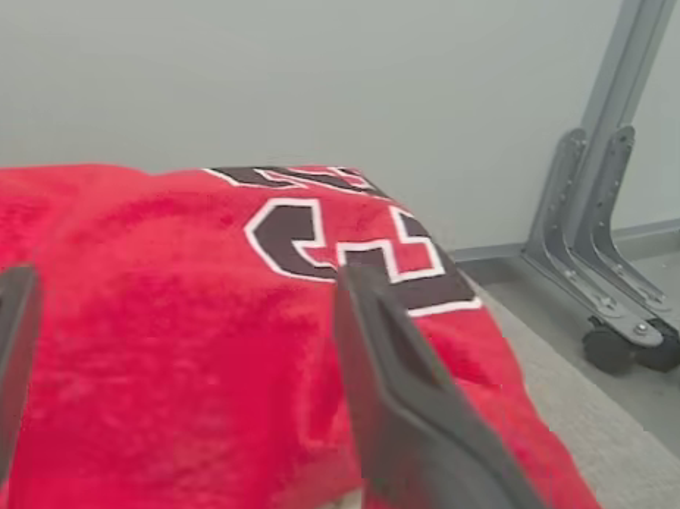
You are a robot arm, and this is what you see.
Prompt: I'd like the distance from the camera to point <550, 71>. Report lengths in inches.
Response: About 35.8 inches.

Prompt: Give me the range from the camera to the folded red jersey at <143, 426>. Report lengths in inches.
Response: About 6.8 inches.

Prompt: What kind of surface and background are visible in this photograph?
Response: A pale, plain surface stands in front of a light grey panel.

Prompt: Estimate depth: point <301, 203>. Report lengths in inches.
Response: About 9.9 inches.

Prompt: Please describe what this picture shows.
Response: The picture shows dark gripper fingers over a piece of red fabric bearing black markings outlined in white, with a grey panel and a metal support on casters behind it.

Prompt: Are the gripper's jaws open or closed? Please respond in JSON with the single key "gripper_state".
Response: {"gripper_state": "open"}

